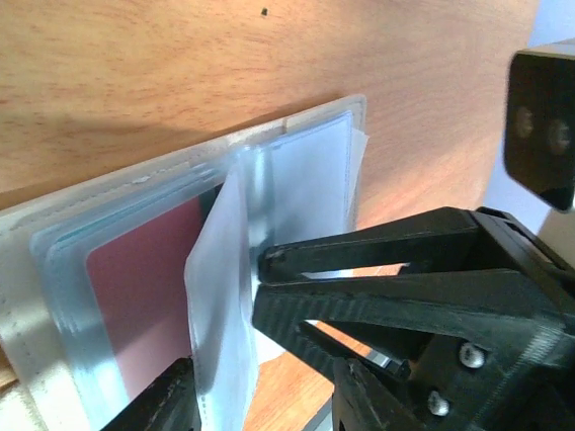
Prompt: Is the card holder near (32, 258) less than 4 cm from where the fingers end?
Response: Nope.

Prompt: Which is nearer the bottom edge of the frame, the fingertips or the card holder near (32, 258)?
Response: The fingertips.

